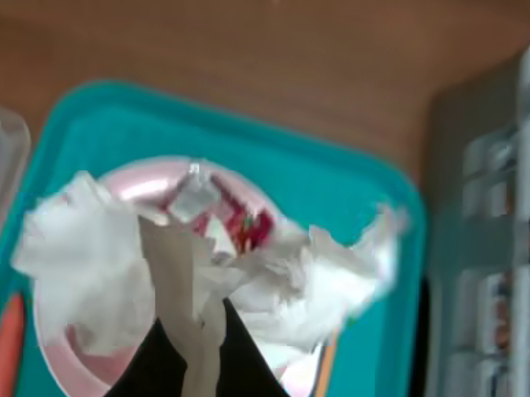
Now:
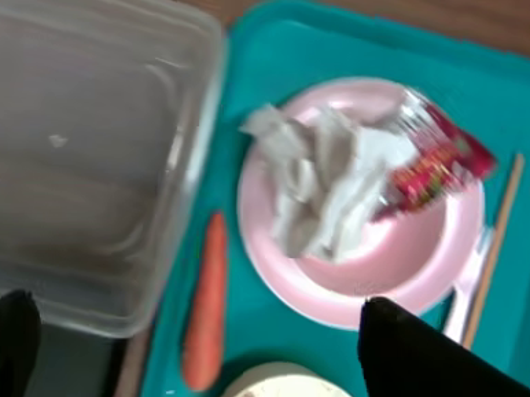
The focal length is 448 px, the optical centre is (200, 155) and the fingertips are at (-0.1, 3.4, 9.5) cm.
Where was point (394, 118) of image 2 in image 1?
[180, 192]
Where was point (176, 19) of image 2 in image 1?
out of view
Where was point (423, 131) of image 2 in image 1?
[212, 204]
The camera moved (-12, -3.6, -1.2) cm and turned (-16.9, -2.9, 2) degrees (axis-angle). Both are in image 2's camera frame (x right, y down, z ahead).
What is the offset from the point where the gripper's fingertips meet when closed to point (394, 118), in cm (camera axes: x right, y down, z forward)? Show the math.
Same point in image 1: (180, 192)
Lens distortion: small
Without the rotation = (180, 192) rotated by (16.9, 2.9, -2) degrees = (202, 59)
Disparity in x = 202 - 394 = -192 px
Pixels from centre = 202 - 200 = 2 px
Depth = (focal length · move right - pixels from centre · move ahead) / disparity = (448 · (-12) - 2 · (-1.2)) / (-192) = (-5376 - (-2.4)) / (-192) = -5373.6 / (-192) = 28.0 cm
Right of the camera = (x - centre x) · depth / focal length = (394 - 200) · 28.0 / 448 = 12.1 cm
Down from the camera = (y - centre y) · depth / focal length = (118 - 155) · 28.0 / 448 = -2.3 cm
Offset = (right, down, depth) - fingertips = (12.1, -2.3, 28.0) - (-0.1, 3.4, 9.5) = (12.2, -5.7, 18.5) cm
If I closed now, would that point be between the fingertips? no
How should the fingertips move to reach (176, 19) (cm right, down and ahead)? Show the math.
Same point in image 1: out of view, so can't triangulate
Depth ≈ 24.8 cm
Right of the camera = (x - centre x) · depth / focal length = (176 - 200) · 24.8 / 448 = -1.3 cm
Down from the camera = (y - centre y) · depth / focal length = (19 - 155) · 24.8 / 448 = -7.5 cm
Offset = (right, down, depth) - fingertips = (-1.3, -7.5, 24.8) - (-0.1, 3.4, 9.5) = (-1.2, -10.9, 15.3) cm
If I closed now, would that point be between the fingertips? no
